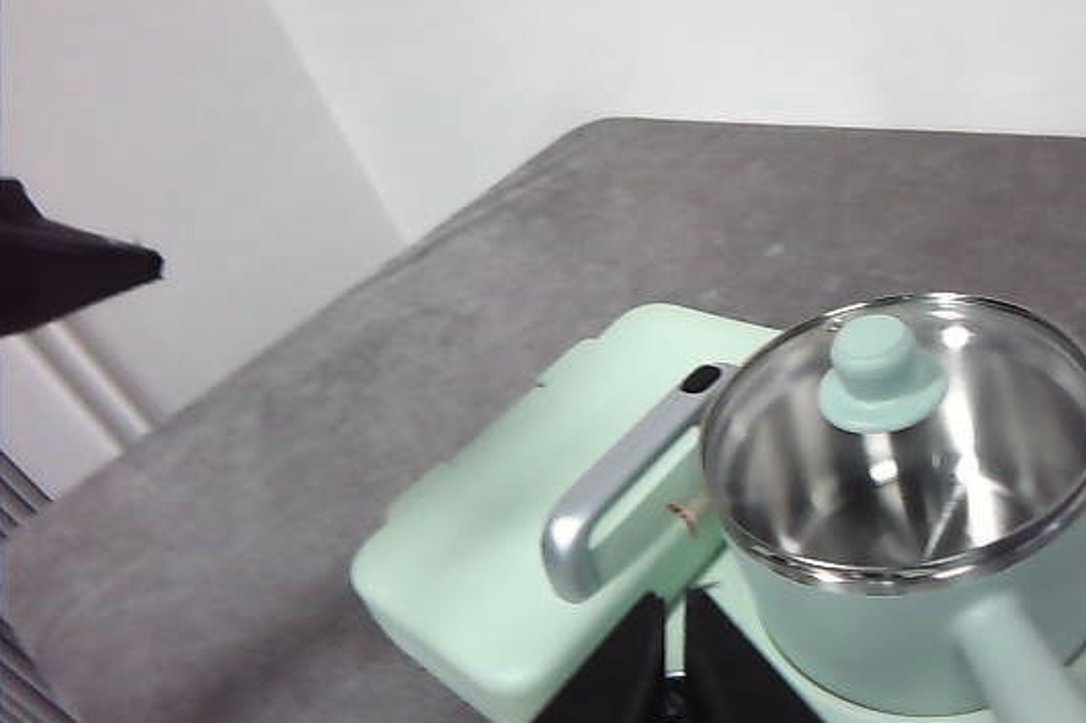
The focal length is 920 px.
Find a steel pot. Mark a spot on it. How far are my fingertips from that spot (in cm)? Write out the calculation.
Where the fingertips would meet: pixel (677, 622), depth ~ 12.3 cm
Steel pot: pixel (906, 455), depth ~ 38.1 cm
Ahead = object depth - fingertip depth = 38.1 - 12.3 = 25.8 cm
Right of the fingertips ~ 9.7 cm
Down from the fingertips ~ -0.7 cm
Straight-line distance = sqrt(ahead**2 + right**2 + down**2) = sqrt(25.8**2 + 9.7**2 + (-0.7)**2) = 27.6 cm
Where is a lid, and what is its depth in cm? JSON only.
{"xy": [947, 439], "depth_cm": 38.0}
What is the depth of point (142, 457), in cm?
82.9
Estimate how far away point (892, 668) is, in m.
0.35
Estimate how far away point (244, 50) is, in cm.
142.9
